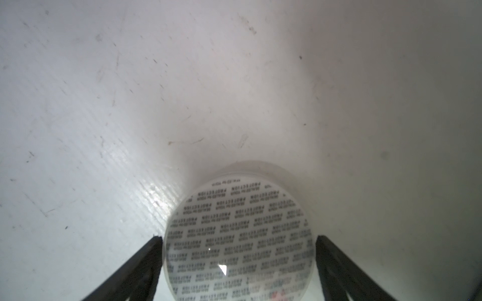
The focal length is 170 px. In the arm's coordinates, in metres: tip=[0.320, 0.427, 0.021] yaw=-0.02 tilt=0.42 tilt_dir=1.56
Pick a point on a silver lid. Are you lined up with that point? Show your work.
Silver lid: pixel (240, 221)
Where the gripper would land: (240, 244)
Offset right in the image ≈ 0.000 m
Offset up in the image ≈ 0.015 m
Image right, in the arm's axes = (cos(yaw), sin(yaw)) = (cos(-0.02), sin(-0.02)) = (1.000, -0.020)
Image up, in the arm's axes = (-sin(yaw), cos(yaw)) = (0.020, 1.000)
Move = offset right · image right + offset up · image up = 0.000 · (1.000, -0.020) + 0.015 · (0.020, 1.000) = (0.000, 0.015) m
Goal = tip + move = (0.320, 0.427) + (0.000, 0.015) = (0.320, 0.442) m
Length of the move = √(0.000² + 0.015²) = 0.015 m
Lined up (within 0.02 m)? 0.015 < 0.02, so yes
